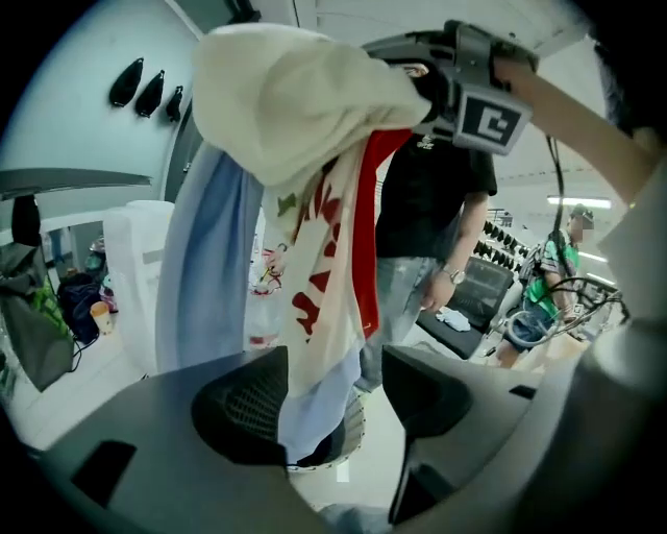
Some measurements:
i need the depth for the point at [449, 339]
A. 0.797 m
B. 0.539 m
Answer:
A.
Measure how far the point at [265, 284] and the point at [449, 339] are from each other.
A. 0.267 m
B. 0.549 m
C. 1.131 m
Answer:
C.
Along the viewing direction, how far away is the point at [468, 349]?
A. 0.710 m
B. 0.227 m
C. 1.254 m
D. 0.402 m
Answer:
A.
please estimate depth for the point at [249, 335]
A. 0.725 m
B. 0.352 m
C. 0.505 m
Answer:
A.
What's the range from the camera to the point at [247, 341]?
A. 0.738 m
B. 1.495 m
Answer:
A.
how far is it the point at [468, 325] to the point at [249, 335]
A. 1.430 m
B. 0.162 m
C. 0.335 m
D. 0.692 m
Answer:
A.
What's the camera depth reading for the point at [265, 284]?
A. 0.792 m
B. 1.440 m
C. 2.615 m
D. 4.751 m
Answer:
A.
